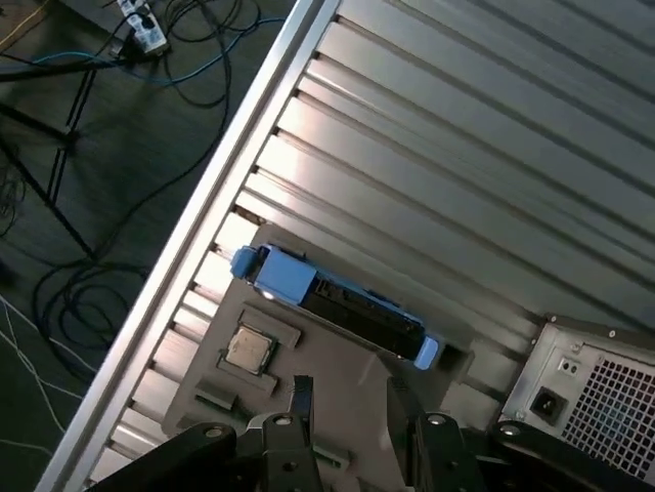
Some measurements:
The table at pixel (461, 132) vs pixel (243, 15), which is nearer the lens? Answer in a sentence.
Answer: That's the table at pixel (461, 132).
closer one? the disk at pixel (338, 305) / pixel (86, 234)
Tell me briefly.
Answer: Going with the disk at pixel (338, 305).
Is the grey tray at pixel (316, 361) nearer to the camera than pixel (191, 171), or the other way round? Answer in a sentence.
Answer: The grey tray at pixel (316, 361) is closer to the camera.
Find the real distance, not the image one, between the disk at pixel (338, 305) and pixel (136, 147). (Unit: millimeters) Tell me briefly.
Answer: Around 1156 mm, point to point.
